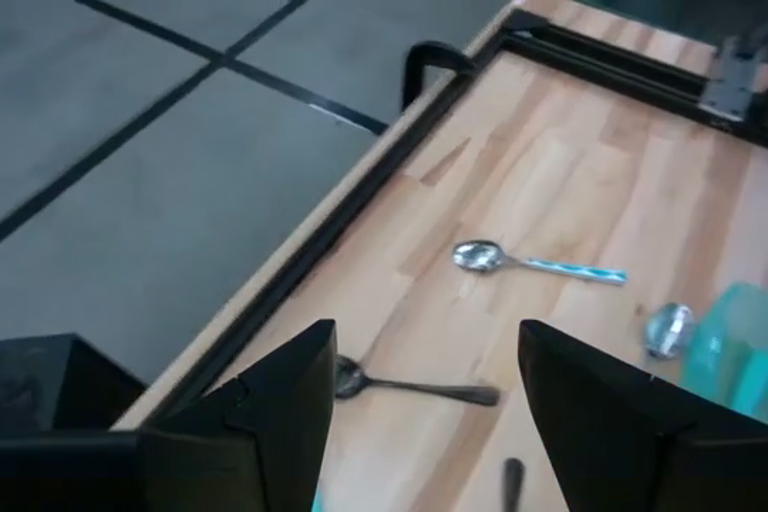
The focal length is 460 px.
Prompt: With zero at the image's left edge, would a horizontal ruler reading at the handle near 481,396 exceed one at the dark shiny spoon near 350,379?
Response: yes

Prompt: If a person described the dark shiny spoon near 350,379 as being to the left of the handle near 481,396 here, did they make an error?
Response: no

